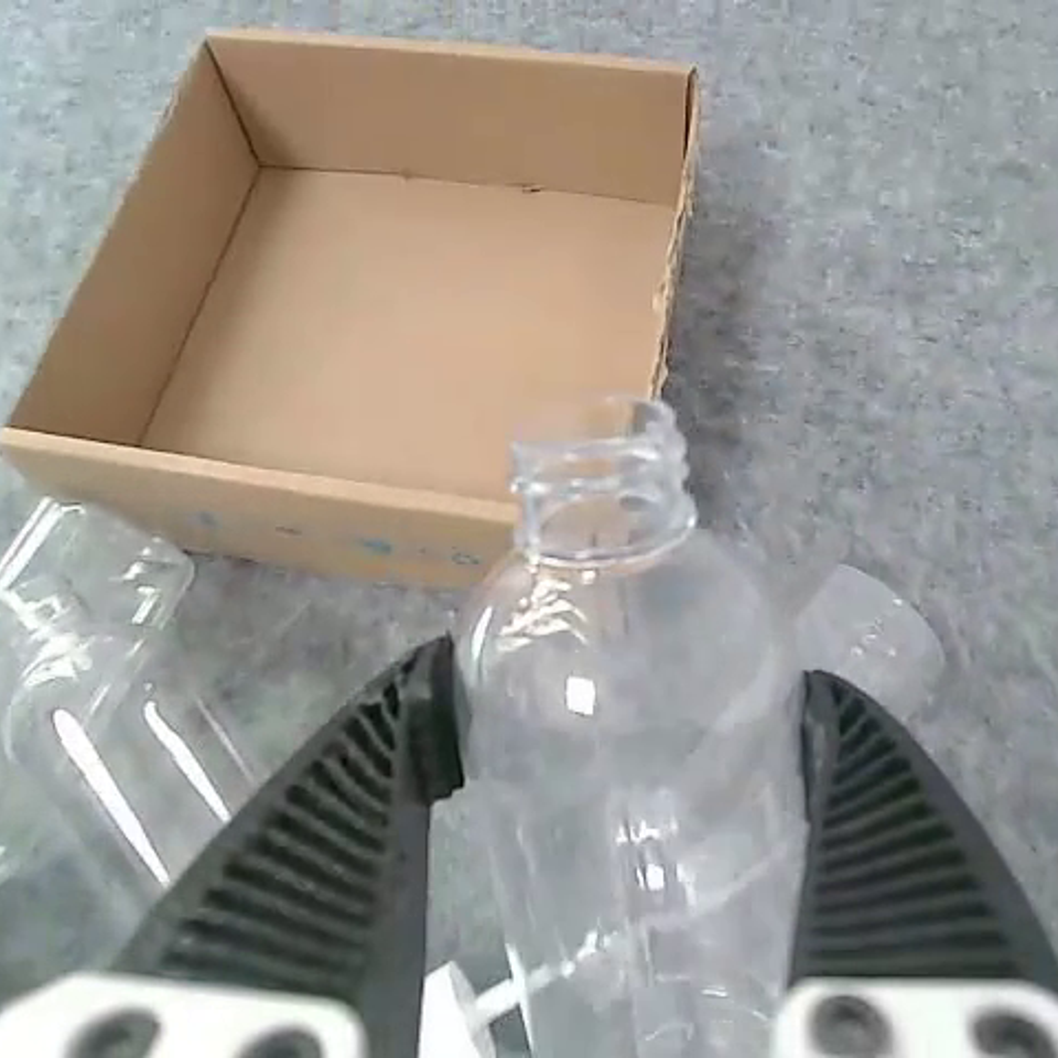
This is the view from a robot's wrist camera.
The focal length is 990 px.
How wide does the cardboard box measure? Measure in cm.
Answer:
20.5 cm.
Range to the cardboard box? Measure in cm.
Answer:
41.5 cm.
